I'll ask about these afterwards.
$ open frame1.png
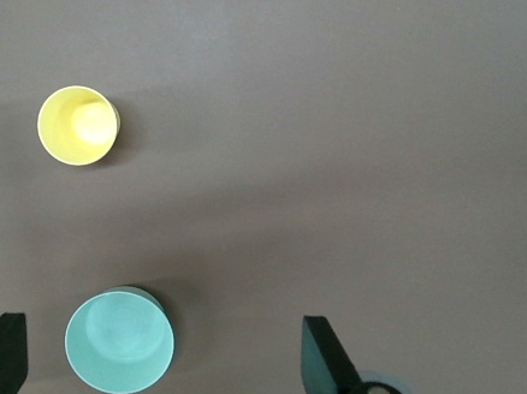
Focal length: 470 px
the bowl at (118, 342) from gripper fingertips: 43.1 centimeters
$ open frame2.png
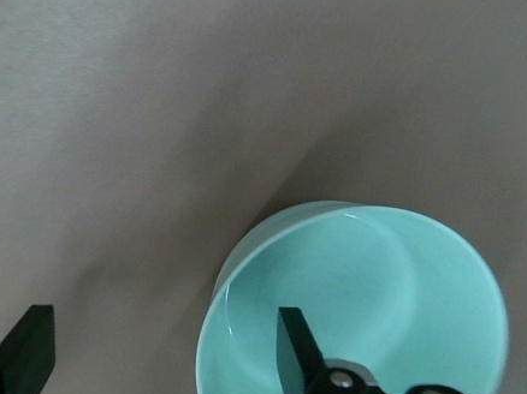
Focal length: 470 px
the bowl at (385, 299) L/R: Right
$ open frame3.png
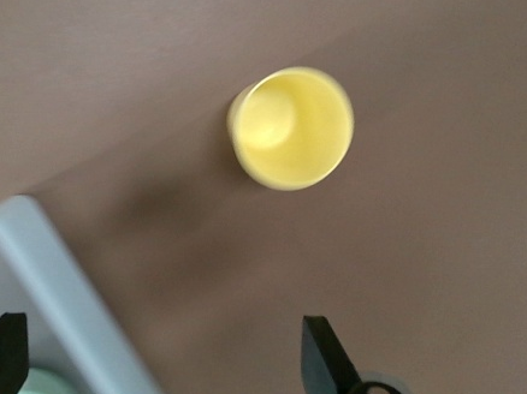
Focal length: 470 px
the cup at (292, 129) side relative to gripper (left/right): Right
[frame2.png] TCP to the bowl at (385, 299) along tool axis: 4.2 centimeters
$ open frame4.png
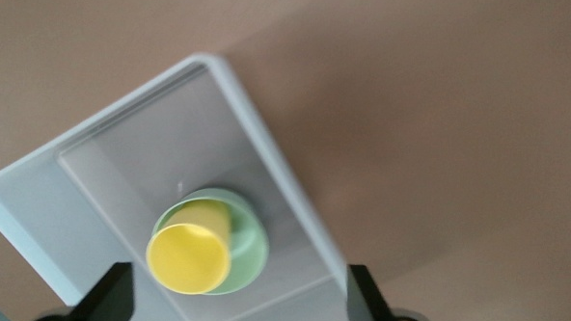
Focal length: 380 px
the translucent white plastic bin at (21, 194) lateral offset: 21.6 centimeters left
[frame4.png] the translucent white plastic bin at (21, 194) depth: 34.4 centimeters
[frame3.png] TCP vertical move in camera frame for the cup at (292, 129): Up
